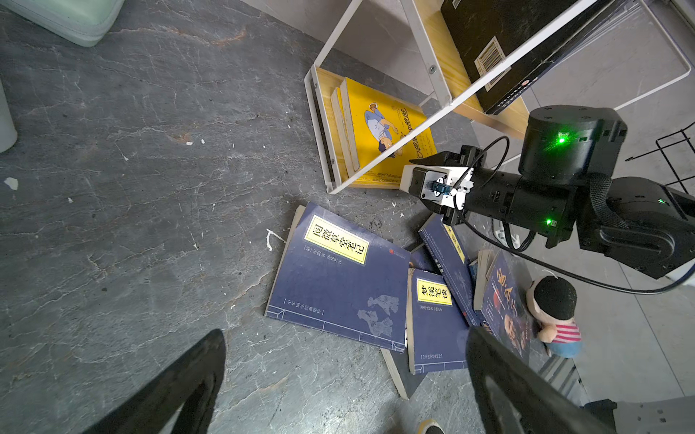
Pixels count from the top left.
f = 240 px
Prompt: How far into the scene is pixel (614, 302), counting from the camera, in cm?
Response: roughly 62.3 cm

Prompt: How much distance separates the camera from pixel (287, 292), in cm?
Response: roughly 27.4 cm

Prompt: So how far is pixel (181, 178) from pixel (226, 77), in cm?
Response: roughly 15.8 cm

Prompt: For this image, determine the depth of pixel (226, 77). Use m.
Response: roughly 0.336 m

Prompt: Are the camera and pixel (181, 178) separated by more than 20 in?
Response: no

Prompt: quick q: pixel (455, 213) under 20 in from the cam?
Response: yes

